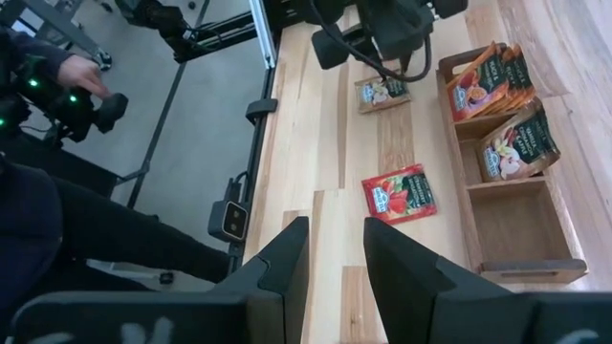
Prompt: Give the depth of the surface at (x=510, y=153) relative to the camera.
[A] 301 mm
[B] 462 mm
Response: [A] 301 mm

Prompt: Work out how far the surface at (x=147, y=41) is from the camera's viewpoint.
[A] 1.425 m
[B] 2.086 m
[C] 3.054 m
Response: [C] 3.054 m

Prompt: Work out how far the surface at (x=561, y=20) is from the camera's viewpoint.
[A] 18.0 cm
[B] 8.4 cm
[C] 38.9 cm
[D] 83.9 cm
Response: [C] 38.9 cm

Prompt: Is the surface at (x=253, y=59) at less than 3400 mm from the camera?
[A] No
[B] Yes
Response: [B] Yes

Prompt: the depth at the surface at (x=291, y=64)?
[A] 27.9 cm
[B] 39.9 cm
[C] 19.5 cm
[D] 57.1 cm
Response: [D] 57.1 cm

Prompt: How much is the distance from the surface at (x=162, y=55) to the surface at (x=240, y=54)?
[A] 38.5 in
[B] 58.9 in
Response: [A] 38.5 in

